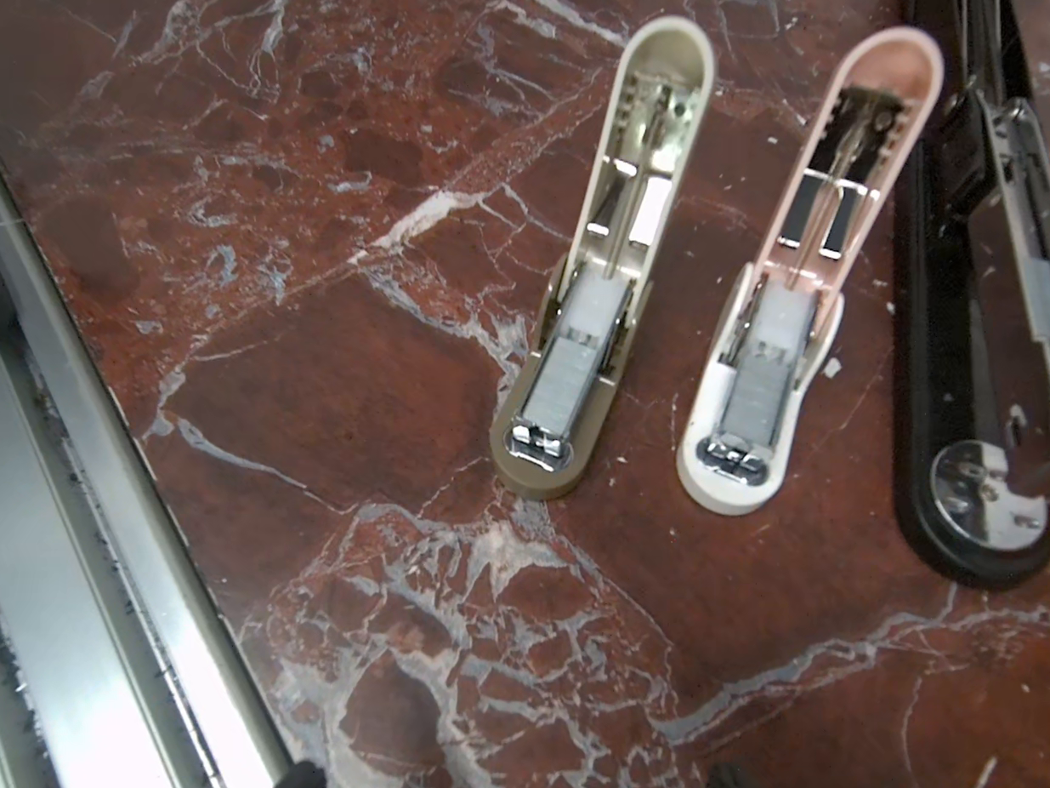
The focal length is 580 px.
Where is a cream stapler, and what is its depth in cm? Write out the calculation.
Position in the image: (544, 432)
Opposite edges: (570, 245), (650, 273)
Size in pixels = sqrt((650 - 570)^2 + (273 - 245)^2) = 85 px
Actual size ≈ 2.3 cm
Distance = focal length * actual size / size in pixels = 580 * 2.3 / 85 = 15.7 cm
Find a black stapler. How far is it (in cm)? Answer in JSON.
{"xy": [1015, 436], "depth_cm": 13.7}
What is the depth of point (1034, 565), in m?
0.14
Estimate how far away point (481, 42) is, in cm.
24.4
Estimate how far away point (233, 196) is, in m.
0.21
